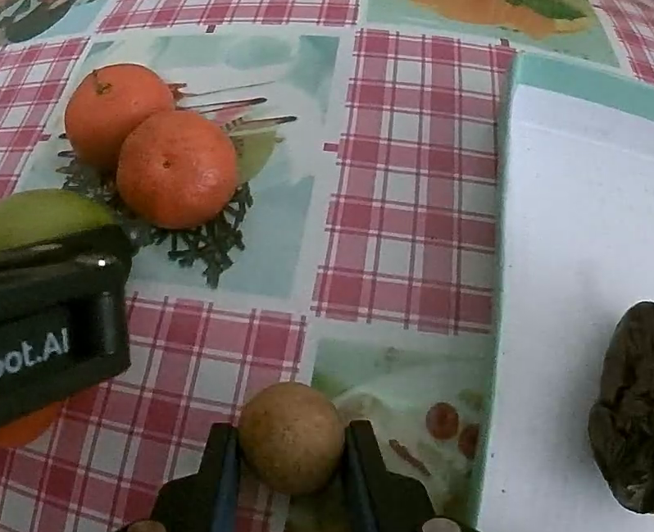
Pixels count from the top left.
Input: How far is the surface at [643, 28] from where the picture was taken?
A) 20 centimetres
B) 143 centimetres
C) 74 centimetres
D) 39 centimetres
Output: A) 20 centimetres
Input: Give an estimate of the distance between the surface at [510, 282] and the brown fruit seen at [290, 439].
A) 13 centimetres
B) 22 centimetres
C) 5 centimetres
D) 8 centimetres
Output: D) 8 centimetres
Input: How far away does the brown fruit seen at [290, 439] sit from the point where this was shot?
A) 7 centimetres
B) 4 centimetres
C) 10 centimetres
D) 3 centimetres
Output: C) 10 centimetres
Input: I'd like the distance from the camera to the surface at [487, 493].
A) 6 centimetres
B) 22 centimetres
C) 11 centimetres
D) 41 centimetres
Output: C) 11 centimetres
